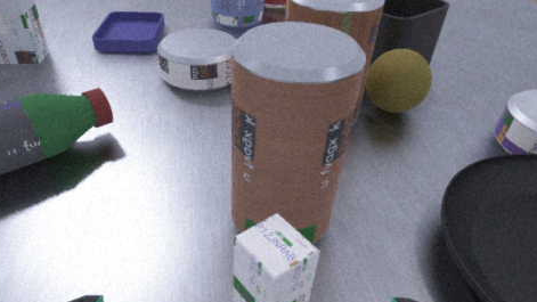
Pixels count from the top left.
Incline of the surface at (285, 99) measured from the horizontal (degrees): 90
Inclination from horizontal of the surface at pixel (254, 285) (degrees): 90
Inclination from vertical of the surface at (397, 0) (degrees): 0
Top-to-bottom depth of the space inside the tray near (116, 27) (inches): 0.5
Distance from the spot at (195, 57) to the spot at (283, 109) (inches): 8.9
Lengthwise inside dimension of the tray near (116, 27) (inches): 3.6
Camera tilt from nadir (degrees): 53
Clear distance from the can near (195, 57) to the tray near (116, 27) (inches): 1.7
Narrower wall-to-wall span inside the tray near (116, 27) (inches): 2.6
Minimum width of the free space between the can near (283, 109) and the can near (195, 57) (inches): 5.7
